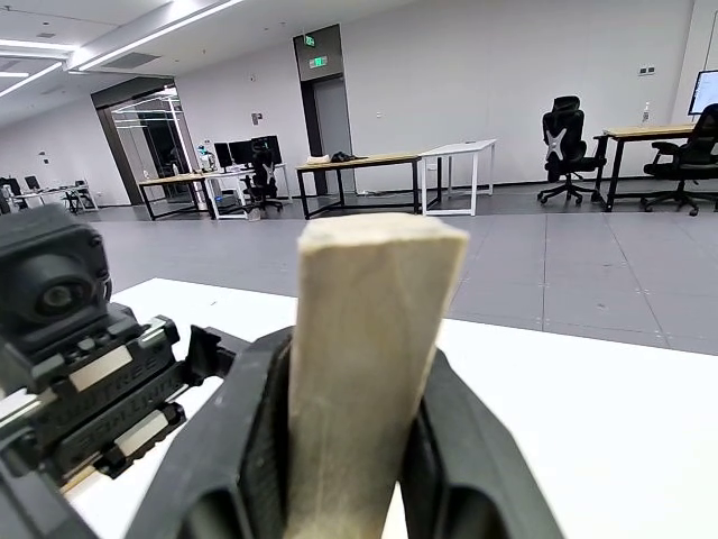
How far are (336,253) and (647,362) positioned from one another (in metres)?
0.392

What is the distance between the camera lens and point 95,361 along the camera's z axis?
13.4cm

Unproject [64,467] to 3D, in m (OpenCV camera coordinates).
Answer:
(-0.110, 0.065, 0.127)

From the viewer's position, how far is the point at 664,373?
306mm

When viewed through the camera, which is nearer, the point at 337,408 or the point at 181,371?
the point at 337,408

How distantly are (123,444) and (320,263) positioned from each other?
0.473 ft

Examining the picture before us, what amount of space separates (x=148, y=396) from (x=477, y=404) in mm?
147

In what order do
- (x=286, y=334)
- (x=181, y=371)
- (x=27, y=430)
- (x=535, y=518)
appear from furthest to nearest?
(x=181, y=371), (x=27, y=430), (x=286, y=334), (x=535, y=518)

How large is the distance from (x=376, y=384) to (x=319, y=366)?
11 millimetres

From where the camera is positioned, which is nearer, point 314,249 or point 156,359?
point 314,249

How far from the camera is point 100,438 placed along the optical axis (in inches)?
5.41

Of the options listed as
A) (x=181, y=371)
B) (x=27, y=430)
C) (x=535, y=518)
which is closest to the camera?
(x=535, y=518)

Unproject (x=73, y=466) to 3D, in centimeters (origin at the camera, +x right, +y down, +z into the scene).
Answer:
(-10.9, 6.6, 13.0)

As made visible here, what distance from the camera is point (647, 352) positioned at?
1.087 ft

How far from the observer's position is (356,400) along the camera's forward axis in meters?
0.063

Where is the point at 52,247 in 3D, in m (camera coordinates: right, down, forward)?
(-0.108, -0.017, 0.121)

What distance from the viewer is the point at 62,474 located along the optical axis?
0.127m

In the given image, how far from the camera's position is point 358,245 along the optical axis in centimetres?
5.4

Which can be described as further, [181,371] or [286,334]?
[181,371]

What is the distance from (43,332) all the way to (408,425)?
0.451 feet

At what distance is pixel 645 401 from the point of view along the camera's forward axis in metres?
0.284

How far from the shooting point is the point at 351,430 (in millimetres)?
65

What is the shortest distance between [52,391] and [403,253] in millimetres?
145
